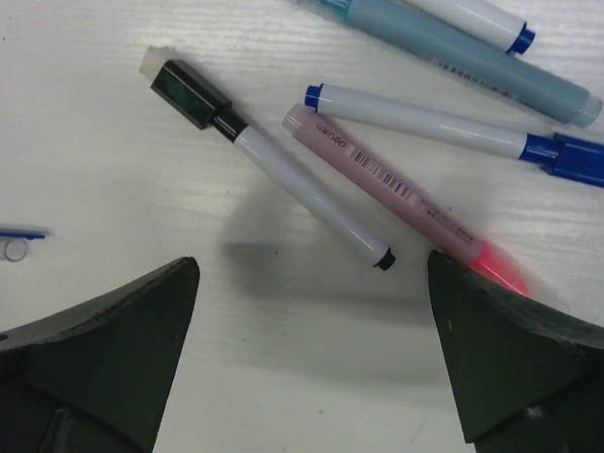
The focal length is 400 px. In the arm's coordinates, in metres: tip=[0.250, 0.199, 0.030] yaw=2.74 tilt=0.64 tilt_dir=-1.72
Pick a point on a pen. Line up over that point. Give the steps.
Pen: pixel (178, 84)
Spot straight below the gripper: (315, 257)
Error right in the image ~ -0.042 m
Error up in the image ~ 0.065 m
Image right, in the arm's axes = (cos(yaw), sin(yaw)) = (cos(2.74), sin(2.74)) = (-0.920, 0.391)
Image up, in the arm's axes = (-sin(yaw), cos(yaw)) = (-0.391, -0.920)
Move = error right * image right + error up * image up = -0.042 * (-0.920, 0.391) + 0.065 * (-0.391, -0.920) = (0.013, -0.076) m
Goal = tip + move = (0.250, 0.199) + (0.013, -0.076) = (0.263, 0.123) m
Distance to move = sqrt(0.013**2 + (-0.076)**2) = 0.077 m
Lined up before moving (within 0.02 m)? 0.077 >= 0.02, so no
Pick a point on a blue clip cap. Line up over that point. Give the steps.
Blue clip cap: pixel (314, 93)
Spot straight below the gripper: (315, 257)
Error right in the image ~ 0.002 m
Error up in the image ~ 0.061 m
Image right, in the arm's axes = (cos(yaw), sin(yaw)) = (cos(2.74), sin(2.74)) = (-0.920, 0.391)
Image up, in the arm's axes = (-sin(yaw), cos(yaw)) = (-0.391, -0.920)
Move = error right * image right + error up * image up = 0.002 * (-0.920, 0.391) + 0.061 * (-0.391, -0.920) = (-0.026, -0.055) m
Goal = tip + move = (0.250, 0.199) + (-0.026, -0.055) = (0.224, 0.144) m
Distance to move = sqrt((-0.026)**2 + (-0.055)**2) = 0.061 m
Lined up before moving (within 0.02 m)? 0.061 >= 0.02, so no
